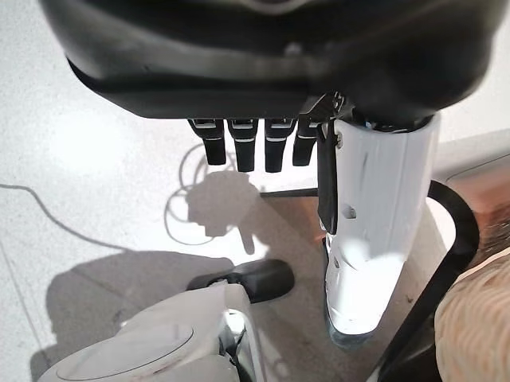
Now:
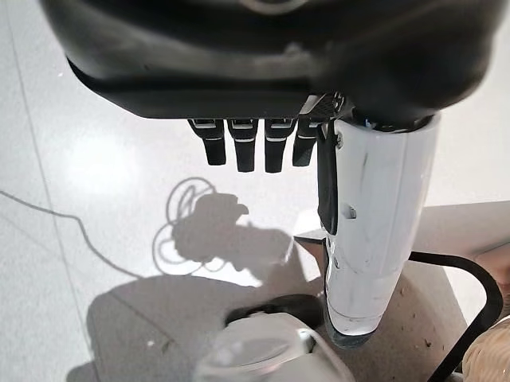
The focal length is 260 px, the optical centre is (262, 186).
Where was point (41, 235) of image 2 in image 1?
out of view
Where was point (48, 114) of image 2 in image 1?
out of view
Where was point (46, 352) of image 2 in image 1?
out of view
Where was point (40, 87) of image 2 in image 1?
out of view
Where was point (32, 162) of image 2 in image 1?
out of view
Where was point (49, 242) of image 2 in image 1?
out of view
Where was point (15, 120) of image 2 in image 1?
out of view
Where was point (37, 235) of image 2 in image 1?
out of view
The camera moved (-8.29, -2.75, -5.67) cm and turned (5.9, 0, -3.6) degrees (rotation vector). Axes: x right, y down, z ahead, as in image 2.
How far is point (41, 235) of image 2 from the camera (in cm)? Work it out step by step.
Same point in image 1: out of view, so can't triangulate
Estimated depth ≈ 44.7 cm
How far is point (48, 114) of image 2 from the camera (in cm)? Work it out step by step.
Same point in image 1: out of view, so can't triangulate
Estimated depth ≈ 48.5 cm
